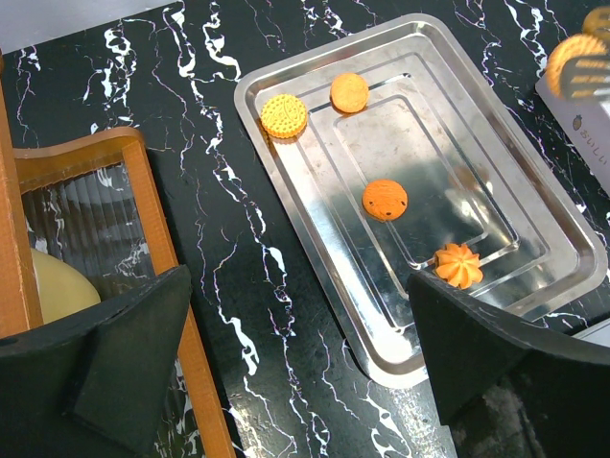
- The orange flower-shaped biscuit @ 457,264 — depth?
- ~34.0 centimetres.
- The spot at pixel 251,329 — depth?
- ~33.4 centimetres.
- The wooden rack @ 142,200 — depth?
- ~34.2 centimetres.
